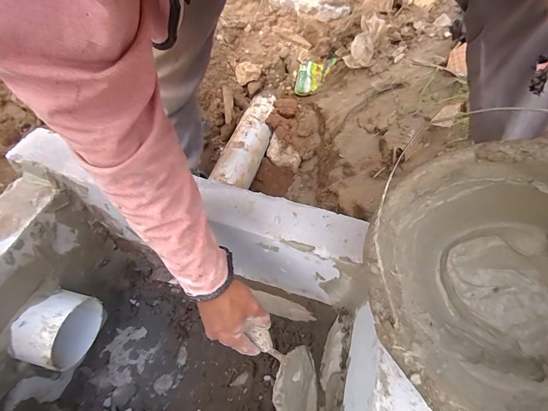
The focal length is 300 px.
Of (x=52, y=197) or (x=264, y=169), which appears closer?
(x=52, y=197)

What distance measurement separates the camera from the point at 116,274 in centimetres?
69.9

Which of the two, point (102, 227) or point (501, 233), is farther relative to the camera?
point (102, 227)

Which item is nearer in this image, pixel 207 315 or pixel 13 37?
pixel 13 37

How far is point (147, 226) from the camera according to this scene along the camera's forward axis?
0.31 meters

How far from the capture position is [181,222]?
31.1 cm

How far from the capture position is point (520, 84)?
1.156 ft

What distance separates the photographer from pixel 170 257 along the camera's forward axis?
328mm

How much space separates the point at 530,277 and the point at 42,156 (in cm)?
69.9

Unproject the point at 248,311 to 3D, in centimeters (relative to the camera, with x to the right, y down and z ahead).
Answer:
(-3.2, 13.3, 37.5)

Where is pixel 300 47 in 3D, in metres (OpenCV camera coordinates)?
(0.091, -0.540, 1.023)

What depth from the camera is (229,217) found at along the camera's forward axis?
439mm

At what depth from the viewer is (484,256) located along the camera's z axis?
0.36 m

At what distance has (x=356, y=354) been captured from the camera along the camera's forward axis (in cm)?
44.1

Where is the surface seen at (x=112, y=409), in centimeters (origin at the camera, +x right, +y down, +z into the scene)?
(-34.9, 44.1, 65.2)

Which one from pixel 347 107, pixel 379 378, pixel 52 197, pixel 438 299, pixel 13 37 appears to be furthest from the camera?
pixel 347 107

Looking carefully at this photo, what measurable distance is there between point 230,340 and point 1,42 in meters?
0.35

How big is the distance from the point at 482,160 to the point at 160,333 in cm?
78.9

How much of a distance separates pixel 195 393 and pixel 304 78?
95.5 cm

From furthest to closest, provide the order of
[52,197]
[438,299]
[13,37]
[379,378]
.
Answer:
1. [52,197]
2. [438,299]
3. [379,378]
4. [13,37]

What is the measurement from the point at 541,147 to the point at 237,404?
2.498ft

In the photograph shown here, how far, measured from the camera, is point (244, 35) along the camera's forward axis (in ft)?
3.55

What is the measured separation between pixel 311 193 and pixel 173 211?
66.8 cm
